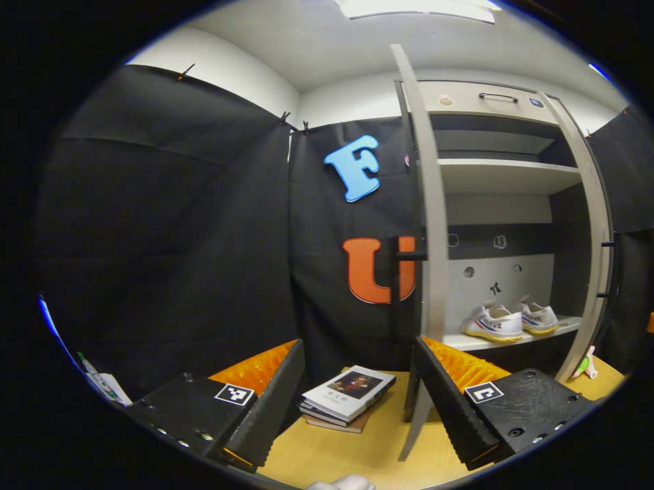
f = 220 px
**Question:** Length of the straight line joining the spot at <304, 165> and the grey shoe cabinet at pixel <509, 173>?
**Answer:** 797 mm.

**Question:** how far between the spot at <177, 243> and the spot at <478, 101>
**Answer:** 897 mm.

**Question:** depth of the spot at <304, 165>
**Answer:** 910 mm.

